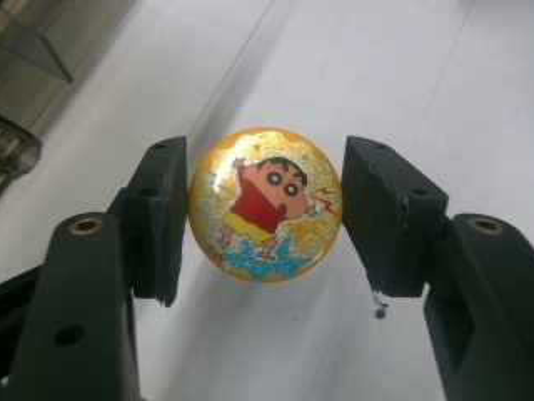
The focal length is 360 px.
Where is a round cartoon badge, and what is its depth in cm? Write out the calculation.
Pixel: (264, 213)
Edge pixels: (265, 127), (265, 281)
Size in pixels = 281 − 127 = 154 px
Actual size ≈ 4.1 cm
Depth = focal length × actual size ÷ size in pixels = 360 × 4.1 ÷ 154 = 9.6 cm
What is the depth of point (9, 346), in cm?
6.5
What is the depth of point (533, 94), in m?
0.176
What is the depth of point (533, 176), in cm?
16.5
